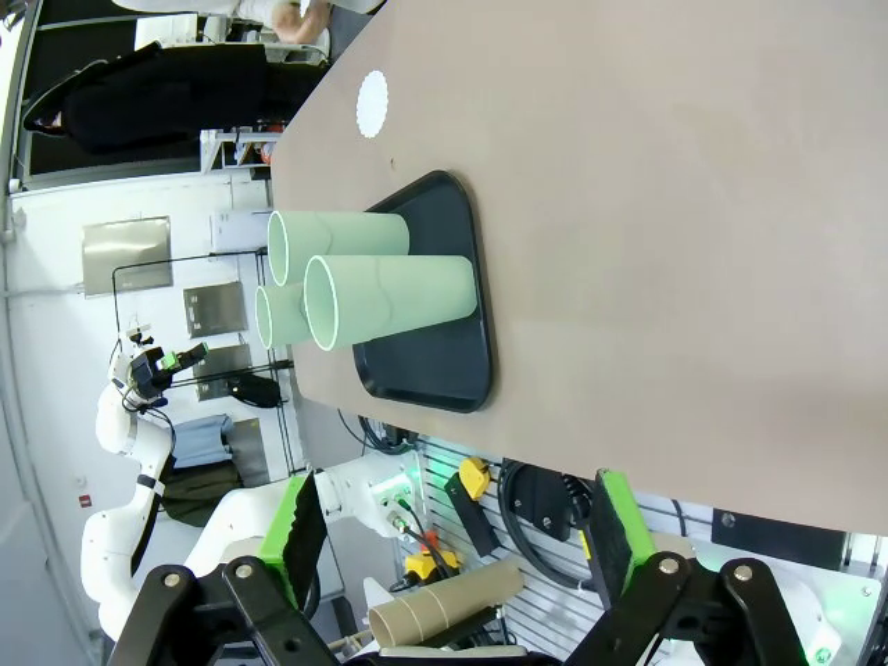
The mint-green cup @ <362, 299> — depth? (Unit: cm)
42.4 centimeters
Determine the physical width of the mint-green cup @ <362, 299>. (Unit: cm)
7.0 centimeters
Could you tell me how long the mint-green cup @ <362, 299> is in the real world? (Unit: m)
0.170 meters
